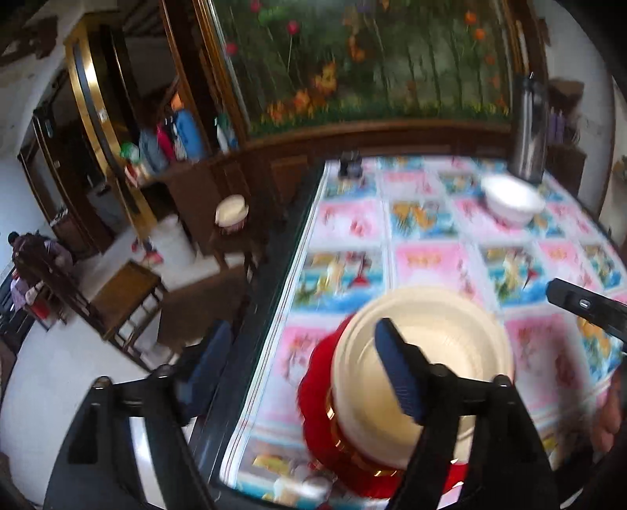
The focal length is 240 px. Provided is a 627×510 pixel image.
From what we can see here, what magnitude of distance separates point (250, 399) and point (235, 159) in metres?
1.414

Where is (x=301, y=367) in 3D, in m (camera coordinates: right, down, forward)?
(-0.001, 0.125, 0.255)

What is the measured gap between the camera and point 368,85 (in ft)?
3.442

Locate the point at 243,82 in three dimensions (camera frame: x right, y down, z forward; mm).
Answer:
(-345, -1039, 1144)

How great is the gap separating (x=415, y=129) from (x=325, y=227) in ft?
3.489

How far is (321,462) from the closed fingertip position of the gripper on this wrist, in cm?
12.4

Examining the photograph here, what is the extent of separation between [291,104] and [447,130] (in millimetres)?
896

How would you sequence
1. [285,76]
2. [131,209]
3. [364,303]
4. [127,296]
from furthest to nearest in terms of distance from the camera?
[131,209]
[285,76]
[127,296]
[364,303]

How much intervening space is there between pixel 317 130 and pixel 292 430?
1.349m

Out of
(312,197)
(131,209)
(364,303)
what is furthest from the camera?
(131,209)

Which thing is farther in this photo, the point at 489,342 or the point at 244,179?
the point at 244,179

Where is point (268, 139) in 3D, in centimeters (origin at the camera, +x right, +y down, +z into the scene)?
(-19.8, -70.1, 131.1)

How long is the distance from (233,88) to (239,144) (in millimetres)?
370

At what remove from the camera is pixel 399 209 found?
44.4cm

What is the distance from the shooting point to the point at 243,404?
0.228m

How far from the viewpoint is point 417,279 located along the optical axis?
308 millimetres

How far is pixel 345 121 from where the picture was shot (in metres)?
1.212

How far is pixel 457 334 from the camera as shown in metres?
0.170

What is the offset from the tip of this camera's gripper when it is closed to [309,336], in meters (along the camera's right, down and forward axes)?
(0.010, 0.062, 0.155)

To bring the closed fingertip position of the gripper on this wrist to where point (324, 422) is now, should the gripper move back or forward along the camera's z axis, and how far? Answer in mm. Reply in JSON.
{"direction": "forward", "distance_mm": 43}

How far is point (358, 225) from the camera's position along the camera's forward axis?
0.434 metres

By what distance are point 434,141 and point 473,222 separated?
1022 mm

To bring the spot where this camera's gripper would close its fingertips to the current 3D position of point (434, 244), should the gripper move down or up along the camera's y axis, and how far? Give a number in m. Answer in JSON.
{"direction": "up", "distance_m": 0.055}

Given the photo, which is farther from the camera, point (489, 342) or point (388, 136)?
point (388, 136)

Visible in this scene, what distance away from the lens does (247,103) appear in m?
1.236

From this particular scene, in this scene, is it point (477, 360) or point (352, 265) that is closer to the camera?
point (477, 360)

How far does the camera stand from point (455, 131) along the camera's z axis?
101.8 cm
